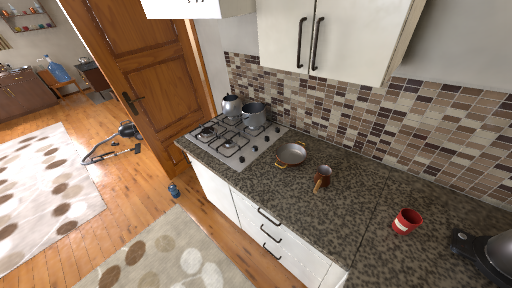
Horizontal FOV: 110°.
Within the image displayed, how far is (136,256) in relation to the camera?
158.3cm

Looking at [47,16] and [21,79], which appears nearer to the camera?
[21,79]

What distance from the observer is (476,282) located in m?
0.585

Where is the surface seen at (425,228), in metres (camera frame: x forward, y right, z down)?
(0.721, 0.678, 0.338)

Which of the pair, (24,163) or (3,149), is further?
(3,149)

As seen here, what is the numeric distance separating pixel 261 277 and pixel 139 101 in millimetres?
1815

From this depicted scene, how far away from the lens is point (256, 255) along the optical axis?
1515 mm

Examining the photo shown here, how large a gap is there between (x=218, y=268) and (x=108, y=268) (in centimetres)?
95.2

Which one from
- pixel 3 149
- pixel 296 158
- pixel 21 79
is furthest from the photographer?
pixel 21 79

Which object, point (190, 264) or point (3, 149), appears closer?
point (190, 264)

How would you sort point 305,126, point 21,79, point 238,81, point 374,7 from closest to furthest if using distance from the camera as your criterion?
point 374,7, point 305,126, point 238,81, point 21,79

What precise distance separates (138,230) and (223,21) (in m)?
1.998

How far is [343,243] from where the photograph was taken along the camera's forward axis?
70.5cm

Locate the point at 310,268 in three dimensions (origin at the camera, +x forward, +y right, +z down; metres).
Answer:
(1.013, 0.306, 0.700)

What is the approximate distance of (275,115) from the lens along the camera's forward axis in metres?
1.353

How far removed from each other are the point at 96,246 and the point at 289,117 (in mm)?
2117

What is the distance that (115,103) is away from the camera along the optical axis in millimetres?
4140

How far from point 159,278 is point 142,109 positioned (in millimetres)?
1448

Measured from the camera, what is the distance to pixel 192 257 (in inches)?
60.56

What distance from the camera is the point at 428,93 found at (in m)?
0.714

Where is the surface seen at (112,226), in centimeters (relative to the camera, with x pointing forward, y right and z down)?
(182.6, -145.5, 83.7)

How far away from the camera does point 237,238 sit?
1633 millimetres

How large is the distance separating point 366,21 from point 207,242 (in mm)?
1821
